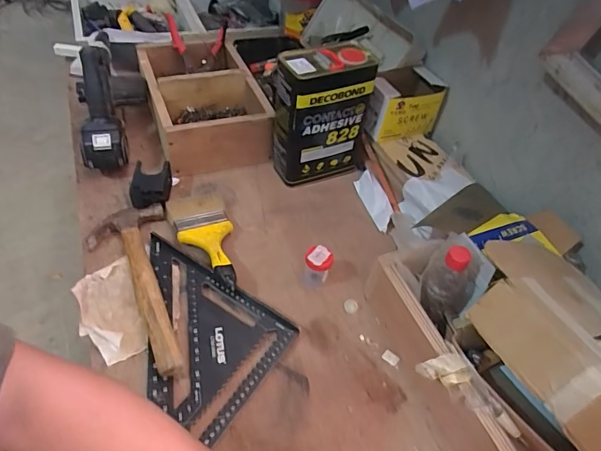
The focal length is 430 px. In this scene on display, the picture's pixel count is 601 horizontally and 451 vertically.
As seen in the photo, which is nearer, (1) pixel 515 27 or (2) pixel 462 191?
(1) pixel 515 27

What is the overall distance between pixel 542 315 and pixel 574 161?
323 millimetres

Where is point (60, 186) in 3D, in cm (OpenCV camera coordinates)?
(-114.2, -18.5, 204.6)

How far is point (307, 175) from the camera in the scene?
2.826 feet

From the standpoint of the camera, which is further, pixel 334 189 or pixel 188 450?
pixel 334 189

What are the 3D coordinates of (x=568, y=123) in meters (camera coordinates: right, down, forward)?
(0.417, -0.159, 0.670)

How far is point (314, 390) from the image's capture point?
0.601 meters

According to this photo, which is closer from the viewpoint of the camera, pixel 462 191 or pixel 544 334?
pixel 544 334

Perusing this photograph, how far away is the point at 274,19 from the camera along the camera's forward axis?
162.1 centimetres

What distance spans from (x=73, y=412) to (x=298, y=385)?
32.2cm

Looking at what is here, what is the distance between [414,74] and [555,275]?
51.2cm

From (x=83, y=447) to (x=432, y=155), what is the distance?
764mm

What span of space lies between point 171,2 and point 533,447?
1.588 meters

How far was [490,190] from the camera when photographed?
84.1 centimetres

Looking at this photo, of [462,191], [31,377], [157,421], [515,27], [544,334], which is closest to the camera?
[31,377]

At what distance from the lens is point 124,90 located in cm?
91.2

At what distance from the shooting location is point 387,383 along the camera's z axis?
0.616 metres

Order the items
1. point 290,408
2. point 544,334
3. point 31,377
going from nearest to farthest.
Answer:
1. point 31,377
2. point 544,334
3. point 290,408

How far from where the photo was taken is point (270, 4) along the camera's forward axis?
1586 mm

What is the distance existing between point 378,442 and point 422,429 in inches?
2.60

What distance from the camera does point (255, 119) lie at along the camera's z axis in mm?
831

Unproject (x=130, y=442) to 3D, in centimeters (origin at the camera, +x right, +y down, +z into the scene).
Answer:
(-14.5, 18.5, 36.8)

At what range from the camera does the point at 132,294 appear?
657 mm
